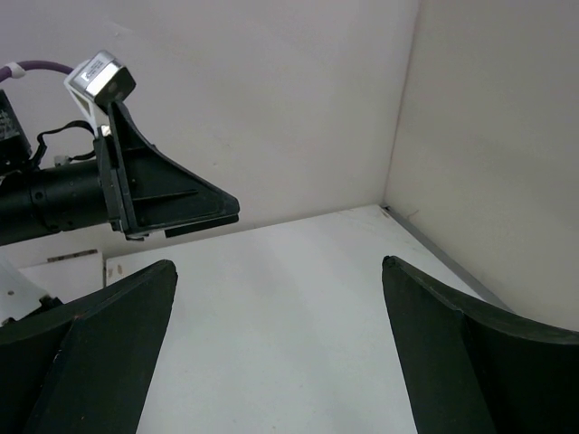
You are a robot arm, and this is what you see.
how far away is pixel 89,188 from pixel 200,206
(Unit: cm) 9.5
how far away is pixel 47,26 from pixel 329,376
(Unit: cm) 69.5
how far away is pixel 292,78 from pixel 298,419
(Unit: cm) 61.5
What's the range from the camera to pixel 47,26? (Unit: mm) 539
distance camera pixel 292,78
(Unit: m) 0.728
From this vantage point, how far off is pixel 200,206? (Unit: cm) 27.8
